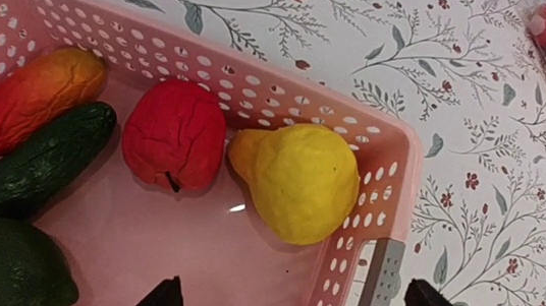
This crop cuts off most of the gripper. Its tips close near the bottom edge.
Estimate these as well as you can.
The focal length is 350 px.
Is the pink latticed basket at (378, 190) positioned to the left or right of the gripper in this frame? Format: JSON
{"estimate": "right"}
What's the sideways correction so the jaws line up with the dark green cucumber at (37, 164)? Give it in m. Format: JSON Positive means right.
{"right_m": -0.160}
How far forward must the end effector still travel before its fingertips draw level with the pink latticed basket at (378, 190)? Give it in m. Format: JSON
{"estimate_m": 0.099}
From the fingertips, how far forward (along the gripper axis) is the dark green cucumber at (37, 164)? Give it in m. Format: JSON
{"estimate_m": 0.084}
